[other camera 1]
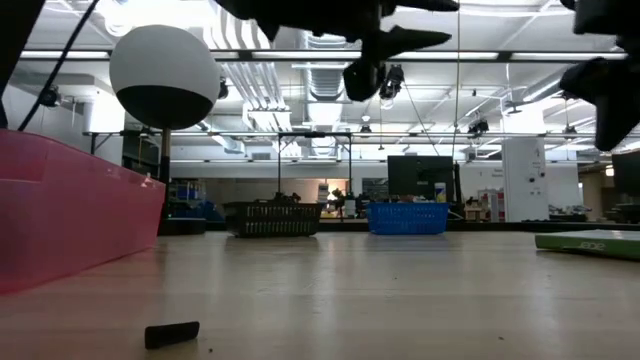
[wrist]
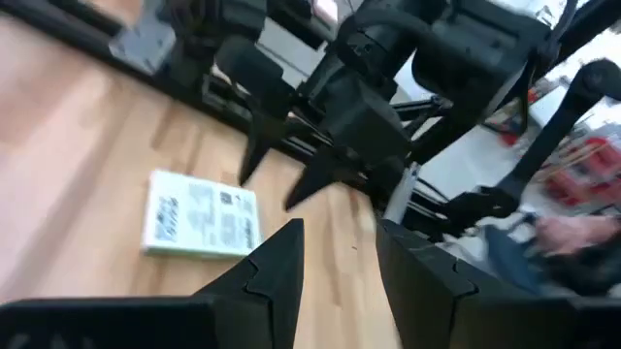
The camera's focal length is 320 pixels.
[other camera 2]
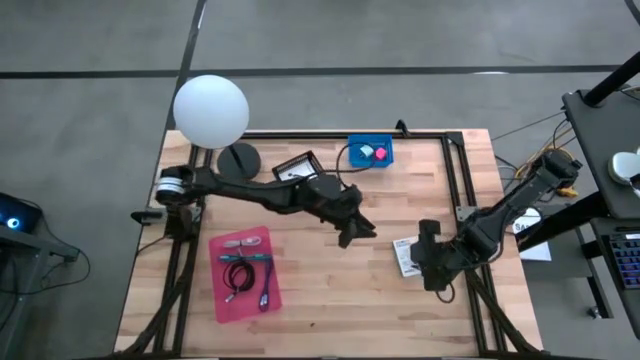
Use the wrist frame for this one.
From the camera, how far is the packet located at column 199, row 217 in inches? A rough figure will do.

12 inches

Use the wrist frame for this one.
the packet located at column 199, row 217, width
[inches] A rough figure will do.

5 inches

